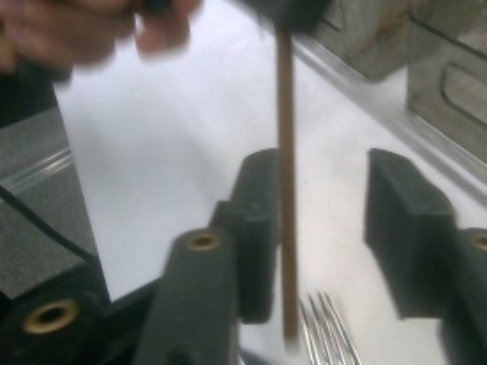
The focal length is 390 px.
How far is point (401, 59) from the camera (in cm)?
30.7
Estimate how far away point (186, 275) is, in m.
0.061
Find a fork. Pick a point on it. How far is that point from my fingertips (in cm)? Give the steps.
Where the fingertips would meet: at (319, 176), depth ≈ 11.2 cm
Fork: at (327, 342), depth ≈ 19.4 cm
Forward = object depth - fingertip depth = 19.4 - 11.2 = 8.2 cm
Right of the fingertips ≈ 1.1 cm
Down from the fingertips ≈ 9.0 cm
Total distance = sqrt(forward^2 + right^2 + down^2) = sqrt(8.2^2 + 1.1^2 + 9.0^2) = 12.2 cm
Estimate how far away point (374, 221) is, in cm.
9.9
